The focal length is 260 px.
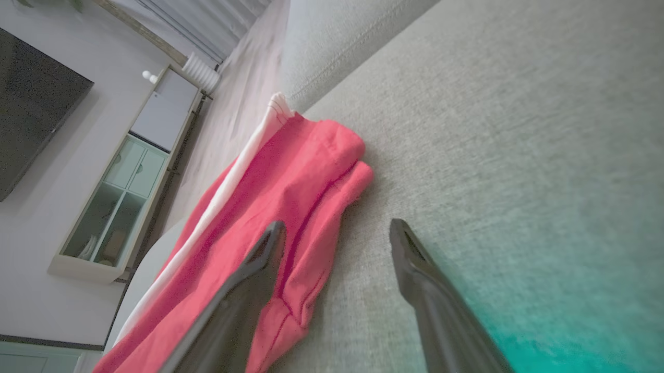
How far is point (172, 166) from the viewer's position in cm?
229.5

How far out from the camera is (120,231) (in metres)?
1.723

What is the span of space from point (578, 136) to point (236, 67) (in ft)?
9.928

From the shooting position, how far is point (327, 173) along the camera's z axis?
134mm

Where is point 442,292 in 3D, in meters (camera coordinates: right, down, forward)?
(0.031, 0.030, 0.070)

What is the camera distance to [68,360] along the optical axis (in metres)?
1.608

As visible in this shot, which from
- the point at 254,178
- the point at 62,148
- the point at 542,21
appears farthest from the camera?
the point at 62,148

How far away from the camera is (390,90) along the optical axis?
0.171 meters

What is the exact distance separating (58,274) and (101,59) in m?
1.910

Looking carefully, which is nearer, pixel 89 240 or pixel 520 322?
pixel 520 322

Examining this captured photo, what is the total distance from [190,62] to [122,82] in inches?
26.30

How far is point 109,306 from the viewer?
5.387 feet

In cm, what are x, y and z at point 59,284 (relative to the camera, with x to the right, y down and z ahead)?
(-170.1, 60.7, 149.4)

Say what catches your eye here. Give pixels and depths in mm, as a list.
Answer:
- pale cabinet (123, 187): 1755 mm
- garment (291, 191): 136 mm

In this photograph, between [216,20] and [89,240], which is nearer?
[89,240]

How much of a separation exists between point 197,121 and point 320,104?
118.36 inches

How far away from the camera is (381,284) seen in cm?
10.4

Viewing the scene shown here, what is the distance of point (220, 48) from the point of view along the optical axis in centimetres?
332.3
